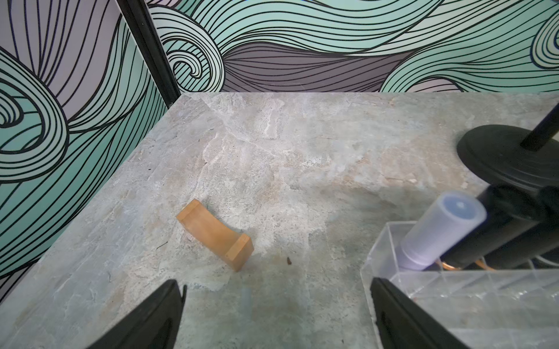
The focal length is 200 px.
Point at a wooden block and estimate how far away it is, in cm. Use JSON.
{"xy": [230, 244], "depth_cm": 17.9}
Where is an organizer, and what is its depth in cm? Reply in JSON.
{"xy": [498, 308], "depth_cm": 14.8}
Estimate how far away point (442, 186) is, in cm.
22.5
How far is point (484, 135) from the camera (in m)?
0.252
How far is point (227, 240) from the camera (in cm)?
18.2
